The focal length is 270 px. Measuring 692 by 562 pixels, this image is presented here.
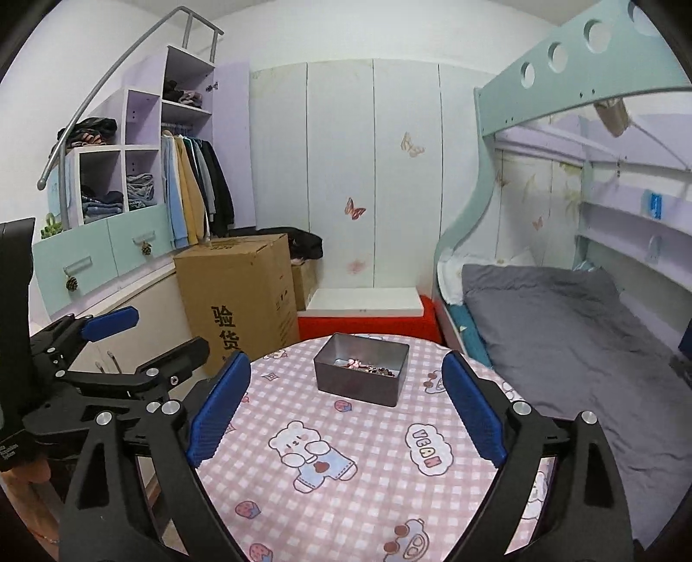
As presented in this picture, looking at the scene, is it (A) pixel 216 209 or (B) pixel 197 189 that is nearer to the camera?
(B) pixel 197 189

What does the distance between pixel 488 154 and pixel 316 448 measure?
1.63 meters

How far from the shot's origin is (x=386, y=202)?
149.7 cm

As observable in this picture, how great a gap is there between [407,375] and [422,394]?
5.8 centimetres

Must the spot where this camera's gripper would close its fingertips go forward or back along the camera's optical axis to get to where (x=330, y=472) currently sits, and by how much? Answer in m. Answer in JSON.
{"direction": "forward", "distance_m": 0.155}

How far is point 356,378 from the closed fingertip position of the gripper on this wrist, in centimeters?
29.3

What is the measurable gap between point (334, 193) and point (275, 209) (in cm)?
38.0

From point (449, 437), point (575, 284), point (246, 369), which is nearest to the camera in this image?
point (246, 369)

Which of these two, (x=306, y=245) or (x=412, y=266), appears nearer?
(x=306, y=245)

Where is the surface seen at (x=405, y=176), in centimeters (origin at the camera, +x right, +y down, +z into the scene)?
(34.5, -60.6, 142.8)

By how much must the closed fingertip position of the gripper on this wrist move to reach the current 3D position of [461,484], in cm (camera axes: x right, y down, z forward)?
(14.6, 22.1, 11.3)

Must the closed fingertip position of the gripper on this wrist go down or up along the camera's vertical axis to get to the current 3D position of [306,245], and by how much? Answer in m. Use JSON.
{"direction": "up", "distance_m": 0.224}

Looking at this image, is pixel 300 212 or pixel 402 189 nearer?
pixel 402 189

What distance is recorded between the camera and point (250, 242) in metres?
1.09

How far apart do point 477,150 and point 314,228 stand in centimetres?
110.8

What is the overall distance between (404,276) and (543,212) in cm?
106.8

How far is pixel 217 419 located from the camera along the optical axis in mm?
79

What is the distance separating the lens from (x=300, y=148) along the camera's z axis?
4.677 ft

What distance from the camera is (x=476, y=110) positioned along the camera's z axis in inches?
47.63

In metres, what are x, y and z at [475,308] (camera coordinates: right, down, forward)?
(0.600, 0.125, 1.125)

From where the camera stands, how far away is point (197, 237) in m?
1.16

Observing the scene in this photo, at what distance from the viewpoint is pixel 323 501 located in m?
0.24

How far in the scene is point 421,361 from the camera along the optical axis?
499mm

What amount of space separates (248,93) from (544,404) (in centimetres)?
203.6

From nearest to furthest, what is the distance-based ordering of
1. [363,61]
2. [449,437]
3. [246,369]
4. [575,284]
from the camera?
[246,369] → [449,437] → [575,284] → [363,61]

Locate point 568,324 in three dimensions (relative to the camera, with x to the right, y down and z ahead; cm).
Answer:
(96.7, 18.4, 84.8)

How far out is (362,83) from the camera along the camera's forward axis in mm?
1248
